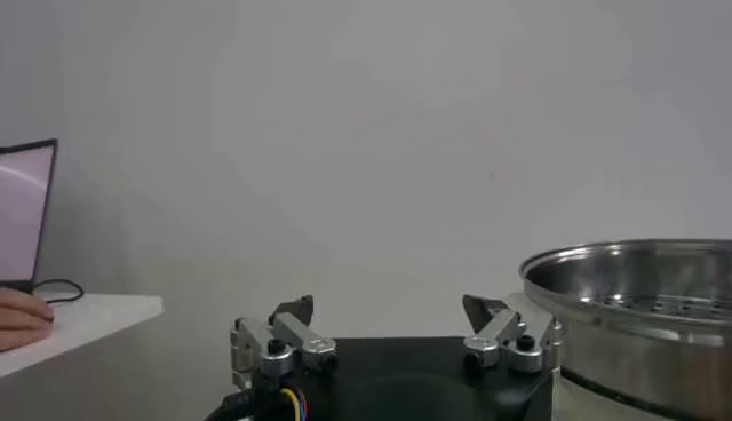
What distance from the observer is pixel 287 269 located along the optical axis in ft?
2.335

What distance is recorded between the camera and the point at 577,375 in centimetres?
31.2

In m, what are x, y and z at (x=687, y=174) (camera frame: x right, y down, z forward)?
(0.542, -0.071, 0.629)

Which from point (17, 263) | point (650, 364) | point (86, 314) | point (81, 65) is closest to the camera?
point (650, 364)

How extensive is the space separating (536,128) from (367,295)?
1.372 feet

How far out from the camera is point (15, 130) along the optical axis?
75.6cm

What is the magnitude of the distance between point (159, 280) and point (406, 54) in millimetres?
636

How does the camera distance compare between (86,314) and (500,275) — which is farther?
(500,275)

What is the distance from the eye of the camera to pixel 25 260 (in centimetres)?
61.7

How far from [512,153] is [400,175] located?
197 millimetres

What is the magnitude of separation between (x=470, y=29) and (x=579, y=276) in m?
0.429

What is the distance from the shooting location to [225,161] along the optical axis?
27.72 inches

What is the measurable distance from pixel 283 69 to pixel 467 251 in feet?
1.516

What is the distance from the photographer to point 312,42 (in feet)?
2.158

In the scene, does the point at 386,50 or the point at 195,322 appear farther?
the point at 195,322

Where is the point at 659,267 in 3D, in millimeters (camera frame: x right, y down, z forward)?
(376, 64, 479)

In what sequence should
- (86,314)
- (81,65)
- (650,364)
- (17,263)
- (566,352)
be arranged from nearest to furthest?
(650,364)
(566,352)
(86,314)
(17,263)
(81,65)

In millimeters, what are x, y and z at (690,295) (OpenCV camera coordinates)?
(403, 98, 465)

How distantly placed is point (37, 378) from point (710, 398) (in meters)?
1.105

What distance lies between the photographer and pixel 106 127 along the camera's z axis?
725 mm

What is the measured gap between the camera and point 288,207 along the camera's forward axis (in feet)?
2.299

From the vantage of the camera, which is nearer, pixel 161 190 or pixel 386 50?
pixel 386 50

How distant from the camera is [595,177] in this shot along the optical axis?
644 millimetres
